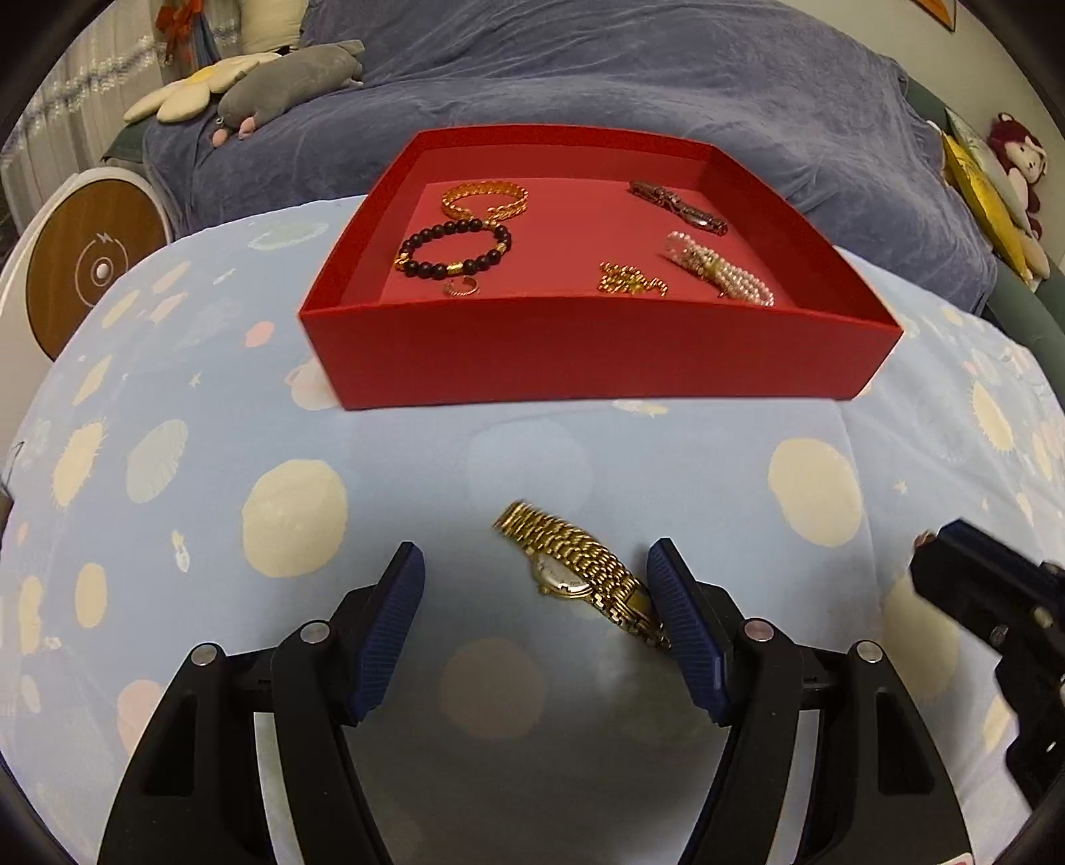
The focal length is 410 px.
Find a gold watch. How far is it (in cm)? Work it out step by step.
Pixel: (576, 573)
Edge pixels: (574, 599), (602, 544)
Apparent span = sqrt((602 - 574)**2 + (599 - 544)**2) = 62 px
True span ~ 1.8 cm
Distance = focal length * true span / apparent span = 410 * 1.8 / 62 = 11.9 cm
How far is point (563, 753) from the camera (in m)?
0.090
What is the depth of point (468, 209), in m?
0.228
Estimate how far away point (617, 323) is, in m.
0.123
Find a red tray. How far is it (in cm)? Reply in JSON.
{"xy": [586, 360], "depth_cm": 13.7}
